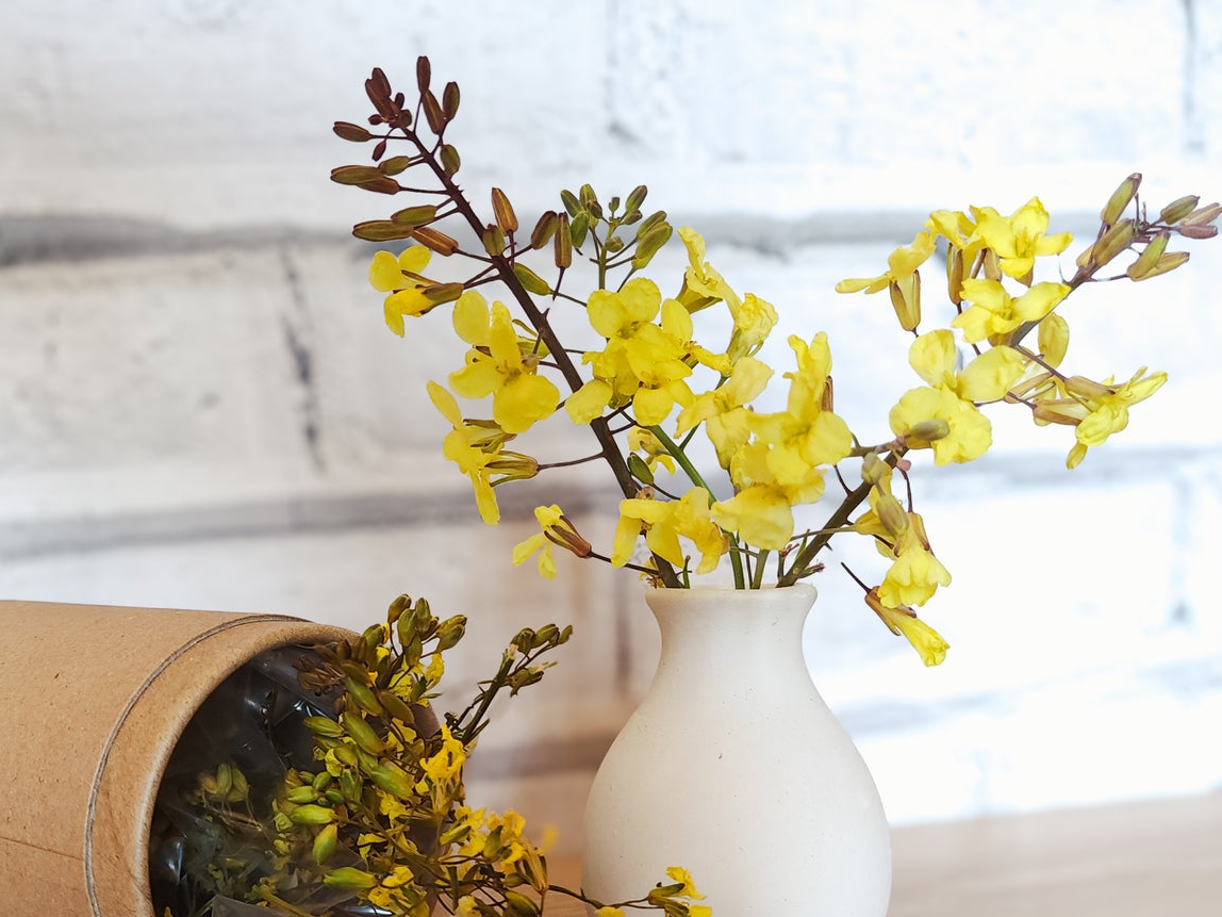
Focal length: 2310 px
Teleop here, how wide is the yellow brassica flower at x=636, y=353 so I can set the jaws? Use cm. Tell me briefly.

About 2.3 cm across.

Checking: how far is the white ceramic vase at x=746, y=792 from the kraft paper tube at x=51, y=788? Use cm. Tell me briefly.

Approximately 15.5 cm.

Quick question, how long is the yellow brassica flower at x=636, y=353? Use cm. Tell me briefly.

around 3.3 cm

